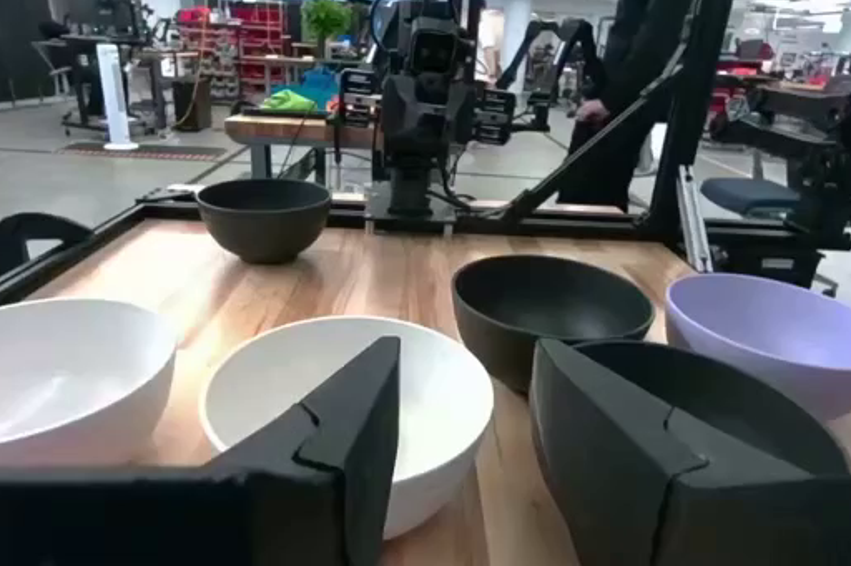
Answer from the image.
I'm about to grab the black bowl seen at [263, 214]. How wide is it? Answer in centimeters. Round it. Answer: 13 cm
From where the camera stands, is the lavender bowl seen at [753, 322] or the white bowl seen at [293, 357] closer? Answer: The white bowl
